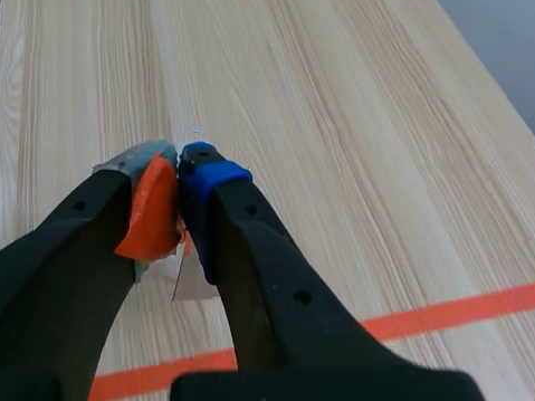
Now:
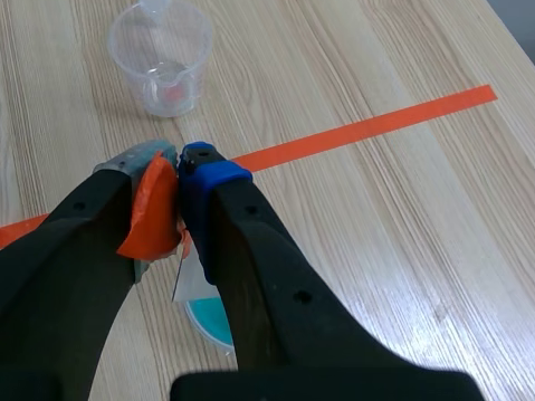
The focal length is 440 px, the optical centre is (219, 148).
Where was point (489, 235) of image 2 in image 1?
out of view
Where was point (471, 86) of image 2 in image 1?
out of view
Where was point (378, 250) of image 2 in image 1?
out of view
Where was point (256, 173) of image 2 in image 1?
hidden
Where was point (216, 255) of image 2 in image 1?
on the gripper
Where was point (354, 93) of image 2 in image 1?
[405, 271]
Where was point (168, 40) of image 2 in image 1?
hidden
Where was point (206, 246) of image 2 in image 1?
on the gripper
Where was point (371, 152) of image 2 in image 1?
[424, 352]
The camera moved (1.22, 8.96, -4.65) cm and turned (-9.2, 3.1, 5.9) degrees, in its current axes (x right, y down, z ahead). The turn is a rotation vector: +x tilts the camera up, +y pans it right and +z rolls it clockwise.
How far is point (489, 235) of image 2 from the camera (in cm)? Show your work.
Match in image 1: out of view, so can't triangulate
Depth by eye: about 41.1 cm
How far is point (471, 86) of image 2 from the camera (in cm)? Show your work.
Match in image 1: out of view, so can't triangulate
Depth by eye: about 47.5 cm
